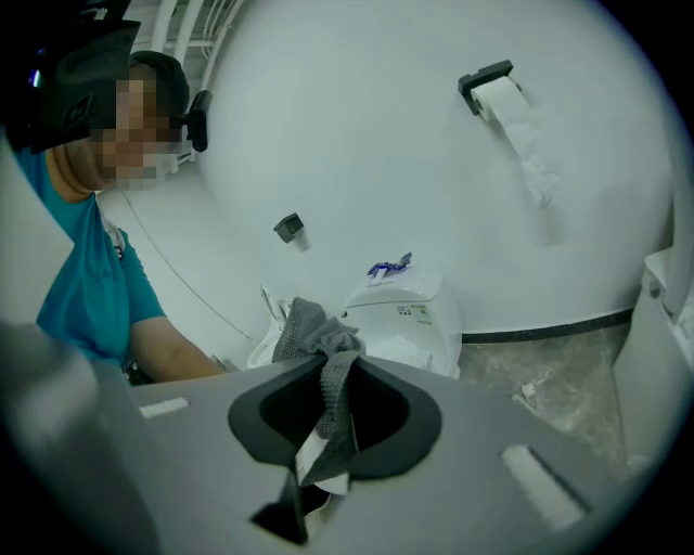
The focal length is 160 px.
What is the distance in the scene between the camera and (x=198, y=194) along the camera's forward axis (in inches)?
55.22

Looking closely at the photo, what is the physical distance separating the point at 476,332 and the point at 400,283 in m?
0.643

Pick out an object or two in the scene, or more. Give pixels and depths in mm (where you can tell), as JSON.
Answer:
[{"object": "paper-roll holder", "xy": [493, 72]}, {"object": "grey knitted cloth", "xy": [324, 363], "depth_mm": 95}]

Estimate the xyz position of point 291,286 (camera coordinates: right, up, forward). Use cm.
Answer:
(-49.0, -11.9, 146.4)

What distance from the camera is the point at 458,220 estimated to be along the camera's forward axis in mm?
525

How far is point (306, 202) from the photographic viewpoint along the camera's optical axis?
2.848ft

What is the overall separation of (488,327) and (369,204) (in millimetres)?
866

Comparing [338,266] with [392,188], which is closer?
[392,188]

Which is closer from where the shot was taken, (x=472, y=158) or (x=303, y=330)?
(x=303, y=330)

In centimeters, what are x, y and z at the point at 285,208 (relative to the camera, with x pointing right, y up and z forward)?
(-37.7, 41.9, 98.1)

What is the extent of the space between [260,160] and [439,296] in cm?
120.6

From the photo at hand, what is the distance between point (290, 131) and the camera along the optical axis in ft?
2.165

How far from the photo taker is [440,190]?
504 mm

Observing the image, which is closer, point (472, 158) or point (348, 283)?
point (472, 158)

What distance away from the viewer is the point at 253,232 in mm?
1348

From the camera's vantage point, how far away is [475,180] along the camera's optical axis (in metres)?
0.418

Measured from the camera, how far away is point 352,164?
0.625 metres

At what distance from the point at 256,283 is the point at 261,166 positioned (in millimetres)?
1246
